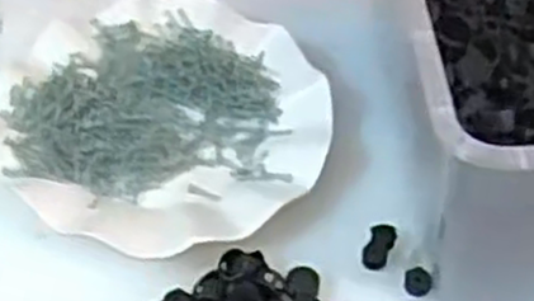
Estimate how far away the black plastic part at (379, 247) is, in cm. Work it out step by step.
Edges: (388, 224), (369, 270)
Physical size ≈ 2.6 cm
Apparent size = sqrt((388 - 369)^2 + (270 - 224)^2) = 50 px
Focal length ≈ 1000 px
Depth = focal length * physical size / apparent size = 1000 * 2.6 / 50 = 52.0 cm
